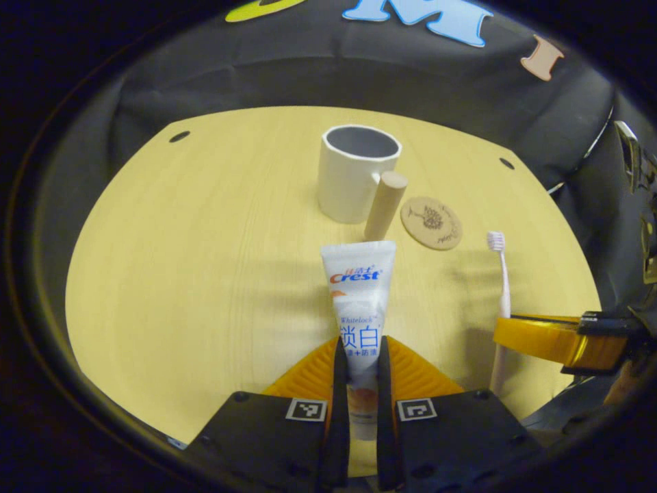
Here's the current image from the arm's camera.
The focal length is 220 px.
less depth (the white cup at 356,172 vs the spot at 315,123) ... the white cup at 356,172
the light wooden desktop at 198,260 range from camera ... 21.7 cm
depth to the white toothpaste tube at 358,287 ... 12.8 cm
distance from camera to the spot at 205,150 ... 35.1 cm
